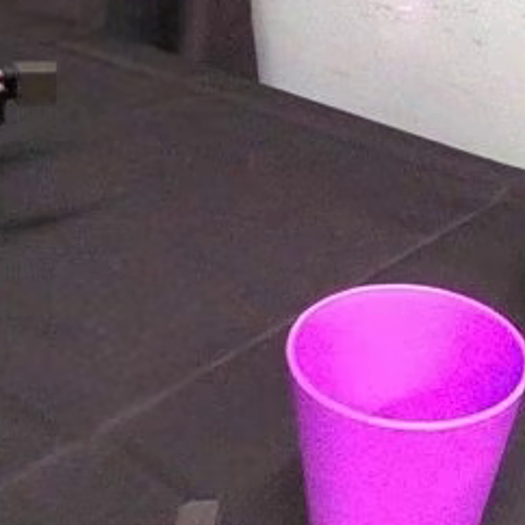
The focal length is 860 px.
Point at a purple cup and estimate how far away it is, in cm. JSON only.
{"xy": [408, 374], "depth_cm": 26.0}
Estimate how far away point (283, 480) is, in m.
0.291
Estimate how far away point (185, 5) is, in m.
1.017
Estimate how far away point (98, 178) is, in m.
0.509
